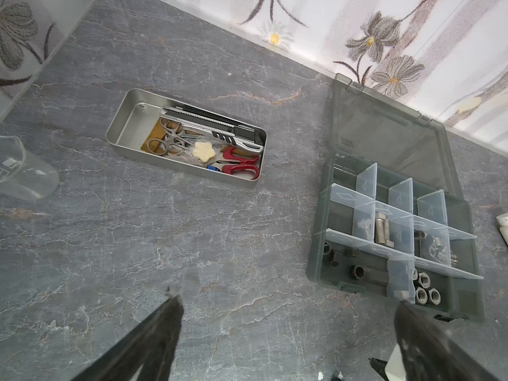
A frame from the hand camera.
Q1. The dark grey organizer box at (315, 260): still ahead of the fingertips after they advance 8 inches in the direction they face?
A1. no

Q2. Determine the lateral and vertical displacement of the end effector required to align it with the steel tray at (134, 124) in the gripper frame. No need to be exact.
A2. left: 8 inches, up: 1 inch

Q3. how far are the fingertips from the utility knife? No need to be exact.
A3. approximately 11 inches

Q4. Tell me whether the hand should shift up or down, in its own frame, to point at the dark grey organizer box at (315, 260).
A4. down

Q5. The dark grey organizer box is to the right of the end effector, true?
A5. yes

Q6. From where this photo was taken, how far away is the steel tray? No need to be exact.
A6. approximately 12 inches

